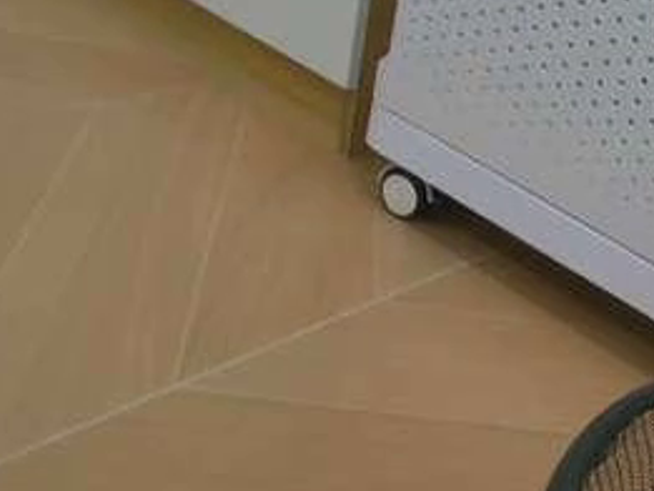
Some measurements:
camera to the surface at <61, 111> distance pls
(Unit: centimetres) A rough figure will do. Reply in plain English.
Depth: 105cm.

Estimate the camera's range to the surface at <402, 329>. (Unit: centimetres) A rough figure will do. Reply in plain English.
Approximately 80cm.

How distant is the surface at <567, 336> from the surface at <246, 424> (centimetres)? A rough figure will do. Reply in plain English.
Just about 30cm.

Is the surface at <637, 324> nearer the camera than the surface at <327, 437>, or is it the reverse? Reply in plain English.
The surface at <327, 437> is in front.

